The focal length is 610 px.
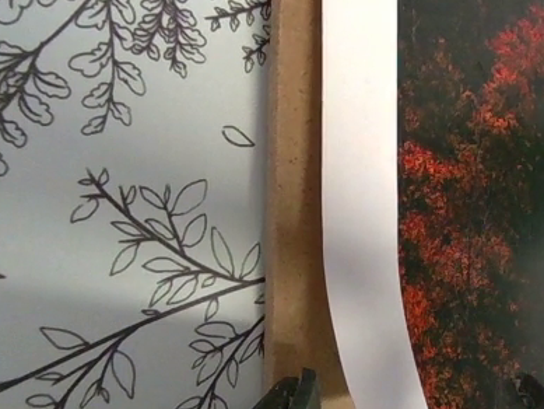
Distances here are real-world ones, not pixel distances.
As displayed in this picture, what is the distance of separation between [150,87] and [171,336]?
35 mm

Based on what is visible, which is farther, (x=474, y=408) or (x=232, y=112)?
(x=474, y=408)

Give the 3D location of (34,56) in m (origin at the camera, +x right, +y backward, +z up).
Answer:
(-0.027, -0.077, 0.017)

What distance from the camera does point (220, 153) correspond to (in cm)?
9.2

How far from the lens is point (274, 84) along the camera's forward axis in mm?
94

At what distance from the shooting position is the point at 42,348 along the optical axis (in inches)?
3.19

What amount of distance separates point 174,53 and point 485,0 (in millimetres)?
66

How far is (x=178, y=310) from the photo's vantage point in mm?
90

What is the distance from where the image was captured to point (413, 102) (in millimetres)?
107

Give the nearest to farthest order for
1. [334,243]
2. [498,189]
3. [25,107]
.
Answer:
[25,107] → [334,243] → [498,189]

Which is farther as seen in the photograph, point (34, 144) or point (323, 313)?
point (323, 313)

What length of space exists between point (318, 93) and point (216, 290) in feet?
0.113

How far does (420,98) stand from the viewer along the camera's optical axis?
10.7cm

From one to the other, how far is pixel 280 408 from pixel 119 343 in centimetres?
2.3

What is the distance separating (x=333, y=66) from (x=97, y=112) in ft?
0.120

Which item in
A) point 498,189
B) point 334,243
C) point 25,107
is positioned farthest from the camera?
point 498,189

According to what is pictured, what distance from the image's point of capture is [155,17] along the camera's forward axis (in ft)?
0.277

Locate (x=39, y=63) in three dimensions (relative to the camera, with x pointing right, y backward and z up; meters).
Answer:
(-0.027, -0.078, 0.017)

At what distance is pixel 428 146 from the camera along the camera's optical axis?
110 millimetres

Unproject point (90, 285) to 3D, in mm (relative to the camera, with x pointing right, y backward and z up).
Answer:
(-22, -83, -10)

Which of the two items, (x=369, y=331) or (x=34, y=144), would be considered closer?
(x=34, y=144)

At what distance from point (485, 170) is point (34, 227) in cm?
8.3

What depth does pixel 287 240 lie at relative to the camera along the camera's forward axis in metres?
0.097
